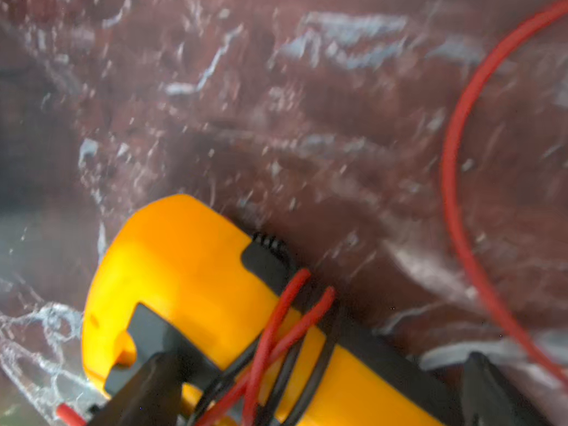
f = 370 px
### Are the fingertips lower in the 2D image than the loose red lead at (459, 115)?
Yes.

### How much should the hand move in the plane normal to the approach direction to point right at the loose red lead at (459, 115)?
The sideways and vertical offset from the gripper's axis to the loose red lead at (459, 115) is 0.036 m right and 0.055 m up.

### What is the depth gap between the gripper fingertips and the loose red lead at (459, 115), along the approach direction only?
The axial distance from the jaws to the loose red lead at (459, 115) is 0.026 m.

